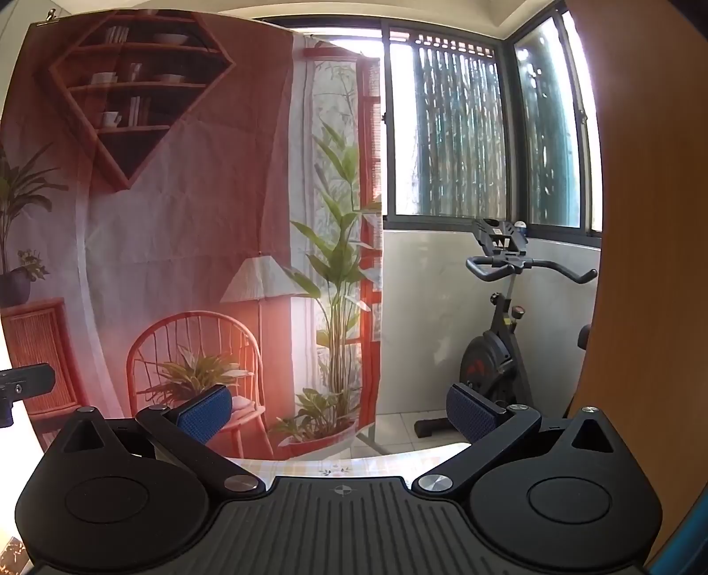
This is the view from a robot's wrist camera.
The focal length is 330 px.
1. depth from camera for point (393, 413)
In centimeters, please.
That's 172.9 cm.
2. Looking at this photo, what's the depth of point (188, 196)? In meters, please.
Looks like 0.741 m.
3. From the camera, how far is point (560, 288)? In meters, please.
Maybe 1.170 m.
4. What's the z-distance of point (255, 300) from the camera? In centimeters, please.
It's 91.5 cm away.
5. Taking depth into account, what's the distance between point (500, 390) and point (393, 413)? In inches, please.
Somewhere around 27.3 in.
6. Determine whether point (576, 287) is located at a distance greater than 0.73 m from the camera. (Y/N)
Y
